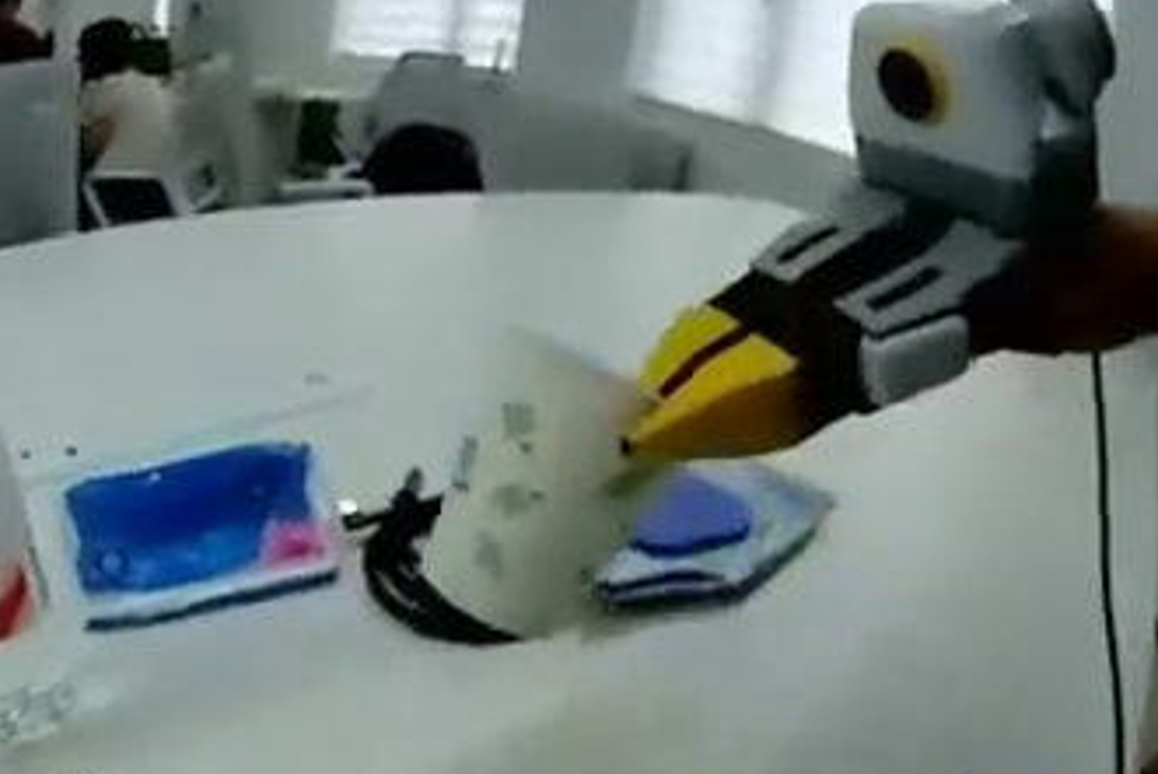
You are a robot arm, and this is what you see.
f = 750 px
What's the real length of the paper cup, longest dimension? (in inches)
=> 3.2in
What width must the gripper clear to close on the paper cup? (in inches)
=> 2.1in
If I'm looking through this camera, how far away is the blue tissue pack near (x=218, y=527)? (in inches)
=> 14.3in
